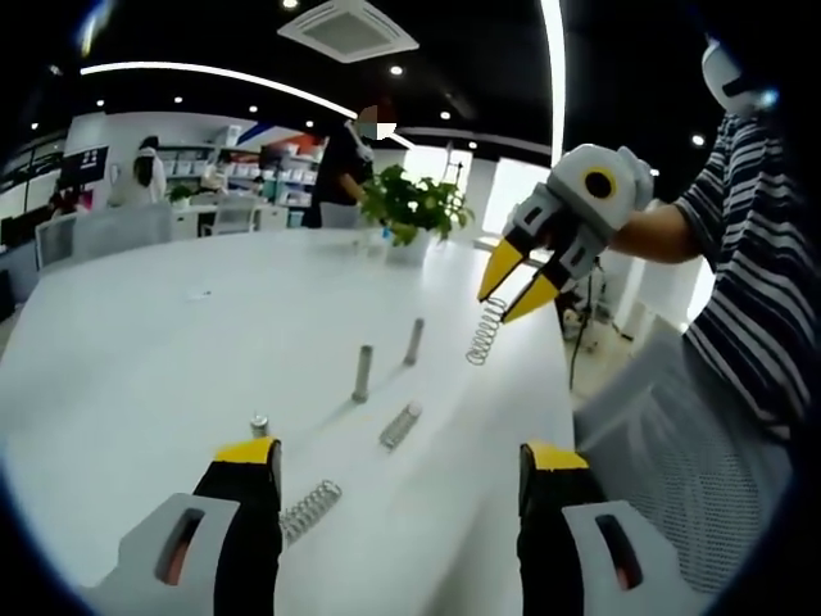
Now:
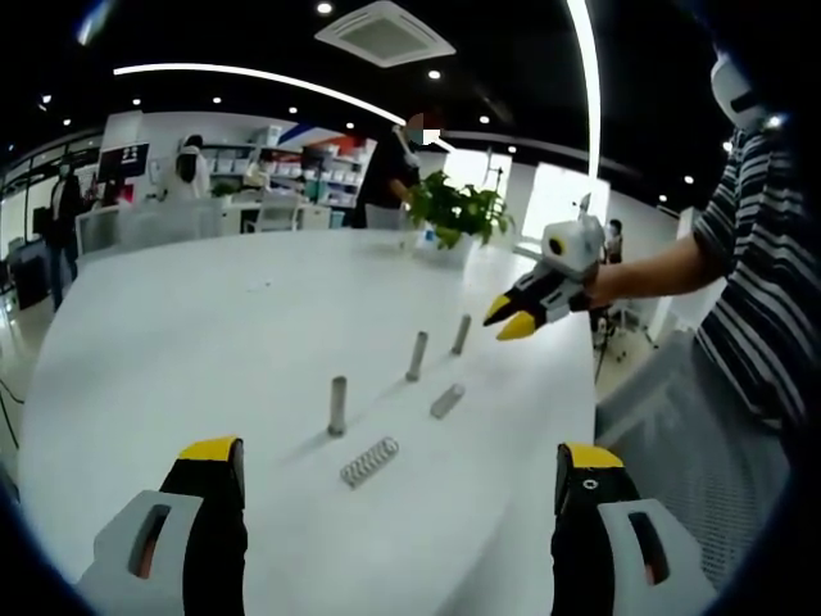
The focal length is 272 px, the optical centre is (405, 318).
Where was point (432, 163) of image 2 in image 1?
[391, 160]
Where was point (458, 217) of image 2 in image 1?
[415, 212]
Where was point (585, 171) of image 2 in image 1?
[547, 164]
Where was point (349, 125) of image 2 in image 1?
[309, 123]
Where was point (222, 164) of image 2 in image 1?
[181, 166]
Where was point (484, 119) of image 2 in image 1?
[445, 115]
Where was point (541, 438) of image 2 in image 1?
[515, 457]
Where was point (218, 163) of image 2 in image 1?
[178, 165]
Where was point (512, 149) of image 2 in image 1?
[473, 145]
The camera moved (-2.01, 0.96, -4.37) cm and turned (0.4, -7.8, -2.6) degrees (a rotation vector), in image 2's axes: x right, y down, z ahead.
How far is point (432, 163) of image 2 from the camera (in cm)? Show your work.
Match in image 1: (391, 160)
Lens distortion: too large to triangulate
Estimated depth: about 507.7 cm
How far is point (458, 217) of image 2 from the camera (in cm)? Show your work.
Match in image 1: (415, 212)
Lens distortion: small
With the camera's turn undone = (415, 212) rotated by (-0.4, 7.8, 2.6) degrees = (457, 214)
Parallax in y = 214 - 217 = -3 px, too small to triangulate
Estimated depth: about 85.6 cm
